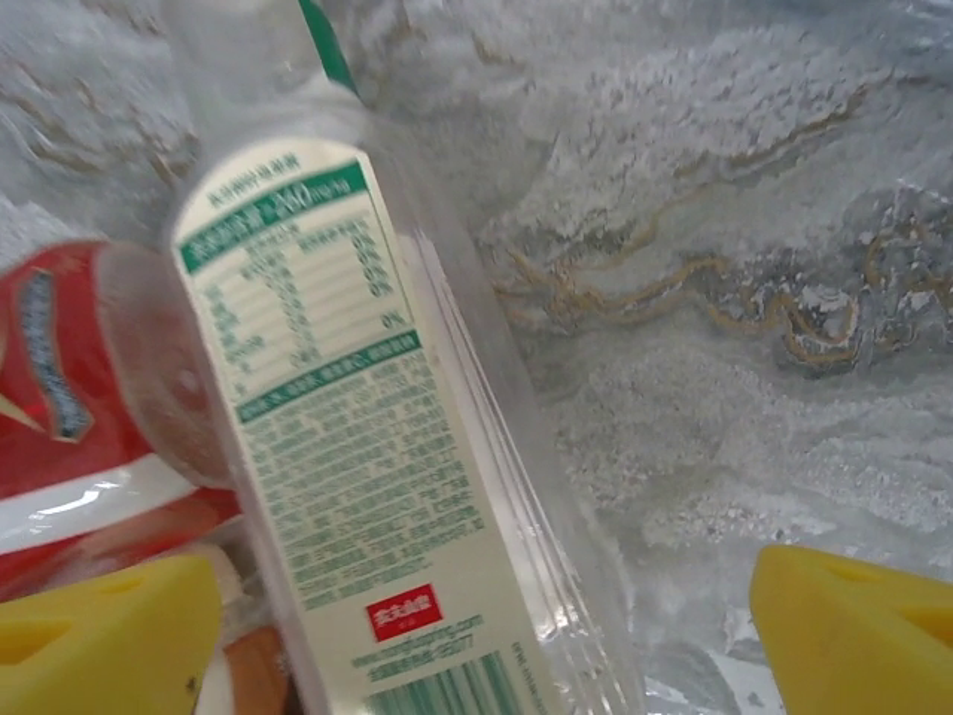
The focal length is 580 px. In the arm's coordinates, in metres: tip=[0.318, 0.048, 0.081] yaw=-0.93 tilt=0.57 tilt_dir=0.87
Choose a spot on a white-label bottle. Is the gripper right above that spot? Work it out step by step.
White-label bottle: pixel (374, 492)
Where the gripper would land: (487, 573)
Gap right in the picture ~ -0.019 m
Gap up in the picture ~ 0.013 m
Picture right, in the arm's axes = (cos(yaw), sin(yaw)) = (cos(-0.93), sin(-0.93)) = (0.598, -0.802)
Picture up, in the arm's axes = (-sin(yaw), cos(yaw)) = (0.802, 0.598)
Move = gap right * picture right + gap up * picture up = -0.019 * (0.598, -0.802) + 0.013 * (0.802, 0.598) = (-0.001, 0.023) m
New position = tip + move = (0.318, 0.048) + (-0.001, 0.023) = (0.317, 0.071) m
Distance to move = sqrt((-0.001)**2 + 0.023**2) = 0.023 m
Lined up (within 0.02 m)? 0.023 >= 0.02, so no
